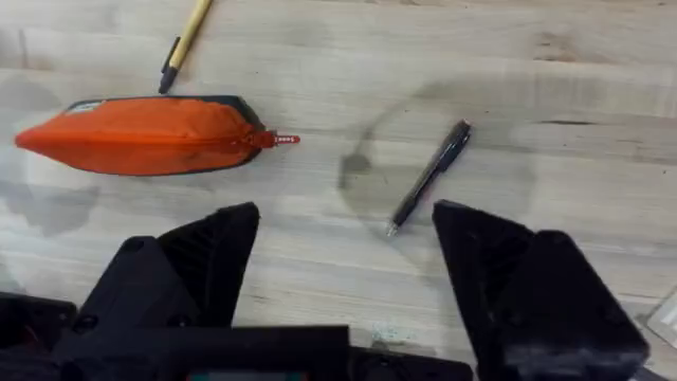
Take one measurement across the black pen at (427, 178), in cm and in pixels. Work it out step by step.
Real size ~ 14.4 cm
Edge pixels: (387, 234), (468, 123)
Apparent size = sqrt((468 - 387)**2 + (234 - 123)**2) = 137 px
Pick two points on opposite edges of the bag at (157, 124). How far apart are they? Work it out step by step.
Real size ~ 8.1 cm
Edge pixels: (157, 96), (157, 175)
Apparent size = 175 - 96 = 79 px
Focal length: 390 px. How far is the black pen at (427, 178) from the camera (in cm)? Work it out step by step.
Depth = focal length * real size / apparent size = 390 * 14.4 / 137 = 41.0 cm
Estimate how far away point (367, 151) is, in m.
0.415
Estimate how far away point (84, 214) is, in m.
0.474
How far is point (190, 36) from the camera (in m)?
0.413
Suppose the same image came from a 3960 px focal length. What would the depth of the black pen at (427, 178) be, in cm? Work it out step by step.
Depth = focal length * real size / apparent size = 3960 * 14.4 / 137 = 416.2 cm
